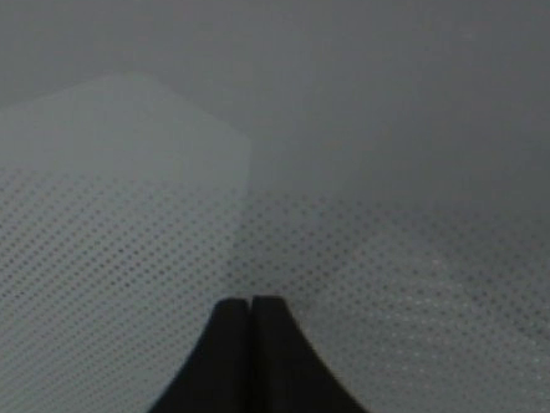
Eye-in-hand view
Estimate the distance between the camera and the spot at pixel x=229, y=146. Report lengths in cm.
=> Its depth is about 12.2 centimetres.
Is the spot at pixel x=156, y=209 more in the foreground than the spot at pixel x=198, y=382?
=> no
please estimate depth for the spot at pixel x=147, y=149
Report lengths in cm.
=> The depth is 12.7 centimetres.
